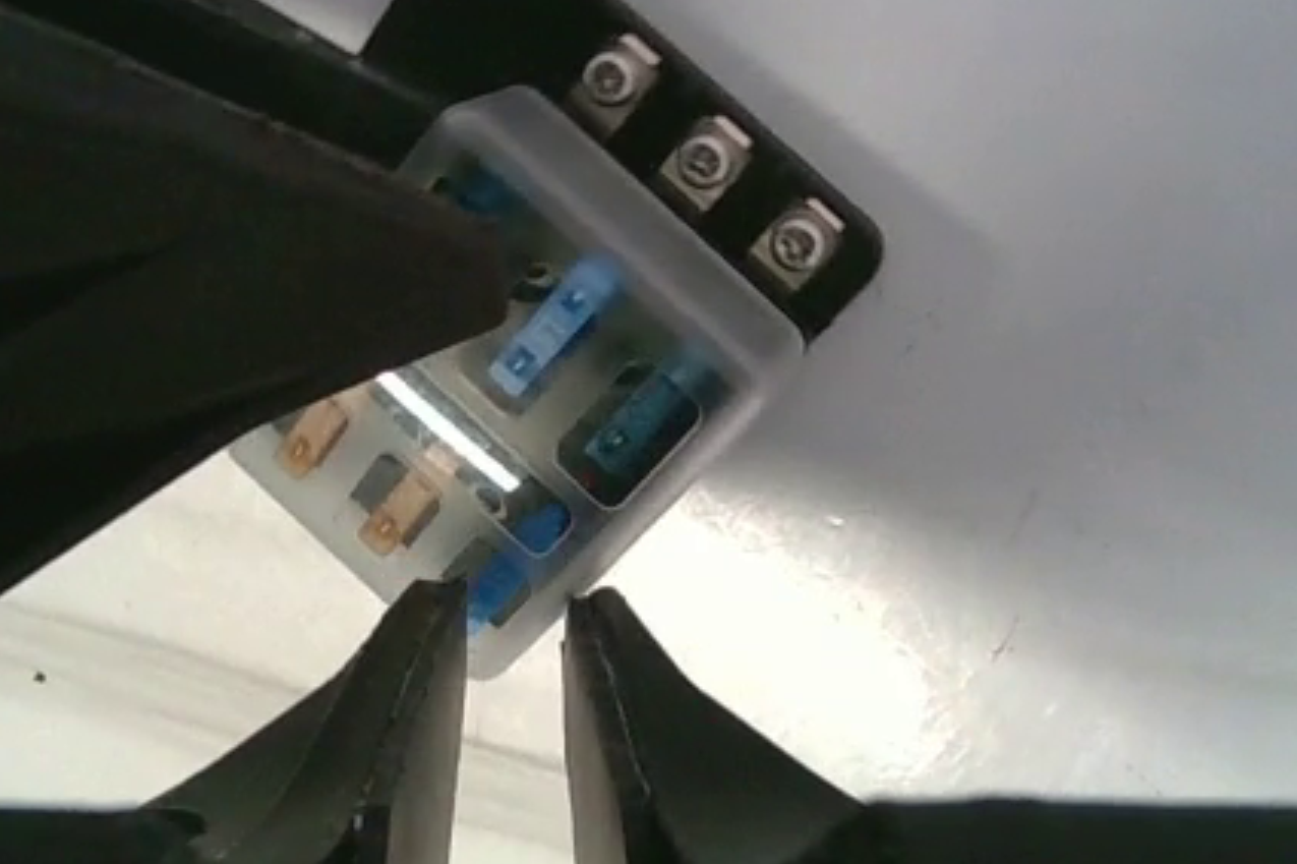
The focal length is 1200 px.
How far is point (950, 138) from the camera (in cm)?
14.5
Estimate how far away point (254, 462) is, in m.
0.159
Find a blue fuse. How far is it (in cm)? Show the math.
Pixel: (593, 285)
Opposite edges: (501, 392), (610, 264)
Size in pixels = √((610 - 501)² + (392 - 264)²) = 168 px
Real size ≈ 2.0 cm
Distance = focal length · real size / size in pixels = 1200 · 2.0 / 168 = 14.3 cm
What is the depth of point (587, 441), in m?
0.146
